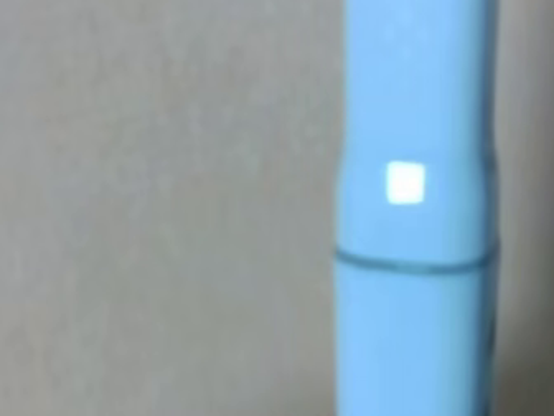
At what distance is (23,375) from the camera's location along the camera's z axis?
0.608 feet

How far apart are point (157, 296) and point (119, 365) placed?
0.015 m

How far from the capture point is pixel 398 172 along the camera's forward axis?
98 mm

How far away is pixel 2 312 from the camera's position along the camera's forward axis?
0.183 metres

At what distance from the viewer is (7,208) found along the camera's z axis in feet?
0.584

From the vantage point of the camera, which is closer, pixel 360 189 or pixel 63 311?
pixel 360 189

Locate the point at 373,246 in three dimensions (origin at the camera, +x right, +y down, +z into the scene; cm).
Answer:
(1.0, 0.4, 10.0)

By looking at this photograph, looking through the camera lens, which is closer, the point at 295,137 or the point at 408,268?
the point at 408,268

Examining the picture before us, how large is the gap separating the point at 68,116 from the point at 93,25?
0.051ft

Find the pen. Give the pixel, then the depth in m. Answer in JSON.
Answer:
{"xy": [416, 264], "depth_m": 0.099}

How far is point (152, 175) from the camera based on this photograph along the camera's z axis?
0.571ft

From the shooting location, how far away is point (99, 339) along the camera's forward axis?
0.182 meters

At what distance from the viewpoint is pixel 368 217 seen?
0.329 ft

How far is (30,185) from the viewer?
17.7cm

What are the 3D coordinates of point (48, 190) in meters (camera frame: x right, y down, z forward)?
(-0.039, -0.003, 0.177)

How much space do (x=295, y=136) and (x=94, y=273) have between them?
0.043 metres
